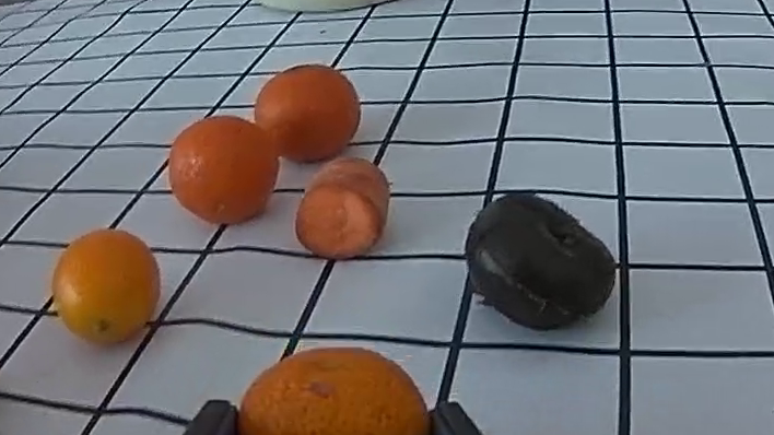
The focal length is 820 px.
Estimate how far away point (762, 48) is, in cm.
36.8
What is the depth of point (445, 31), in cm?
44.2
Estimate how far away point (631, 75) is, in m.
0.360
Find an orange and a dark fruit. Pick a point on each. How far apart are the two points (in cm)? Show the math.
Orange: at (331, 430), depth ≈ 12.2 cm
Dark fruit: at (538, 267), depth ≈ 21.2 cm
Difference in the image plane ≈ 5.8 cm
Depth difference = 21.2 − 12.2 = 9.0 cm
Distance = √(difference in the image plane² + depth difference²) = √(5.8² + 9.0²) = 10.7 cm
